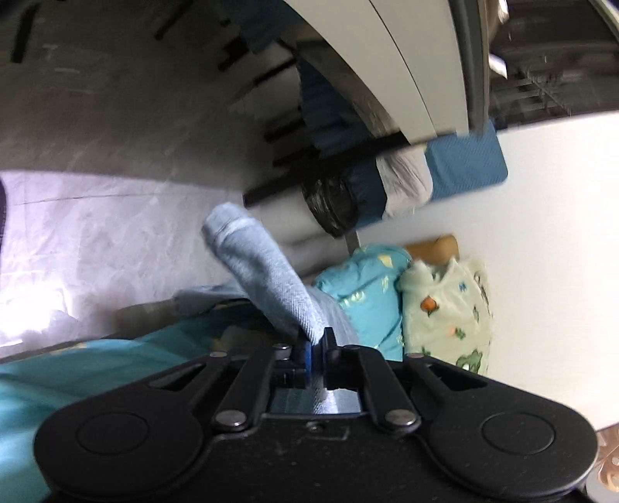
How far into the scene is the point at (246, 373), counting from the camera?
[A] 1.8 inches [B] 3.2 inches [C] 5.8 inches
B
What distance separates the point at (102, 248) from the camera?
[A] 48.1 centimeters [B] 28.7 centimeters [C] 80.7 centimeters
A
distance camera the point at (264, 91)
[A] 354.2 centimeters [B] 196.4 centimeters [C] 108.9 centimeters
C
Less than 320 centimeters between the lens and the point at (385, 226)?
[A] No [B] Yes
B
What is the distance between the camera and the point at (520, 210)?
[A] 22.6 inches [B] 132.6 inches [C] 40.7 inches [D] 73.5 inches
C
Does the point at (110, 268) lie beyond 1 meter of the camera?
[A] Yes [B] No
B
